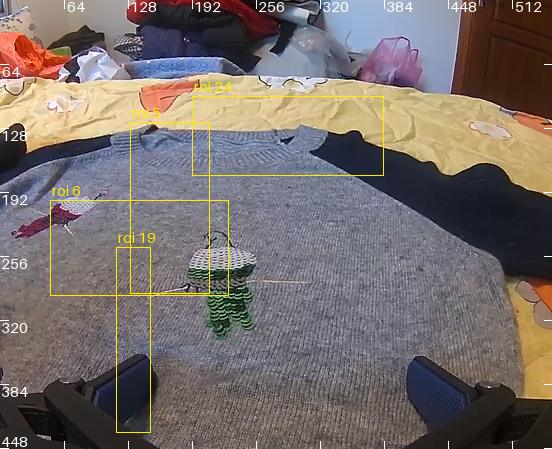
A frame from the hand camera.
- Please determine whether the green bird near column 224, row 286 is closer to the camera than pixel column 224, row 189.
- Yes.
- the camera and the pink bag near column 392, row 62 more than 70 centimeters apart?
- Yes.
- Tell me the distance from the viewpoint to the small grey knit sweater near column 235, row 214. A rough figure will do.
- 24 centimeters.
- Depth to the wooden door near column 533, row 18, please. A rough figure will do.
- 157 centimeters.
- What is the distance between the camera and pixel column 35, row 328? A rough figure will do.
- 15 centimeters.
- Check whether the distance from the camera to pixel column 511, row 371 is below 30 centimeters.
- Yes.
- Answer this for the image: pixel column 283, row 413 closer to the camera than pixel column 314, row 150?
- Yes.
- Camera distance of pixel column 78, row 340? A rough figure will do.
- 15 centimeters.
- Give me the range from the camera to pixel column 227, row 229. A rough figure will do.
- 22 centimeters.
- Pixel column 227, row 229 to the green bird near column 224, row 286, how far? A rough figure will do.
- 5 centimeters.
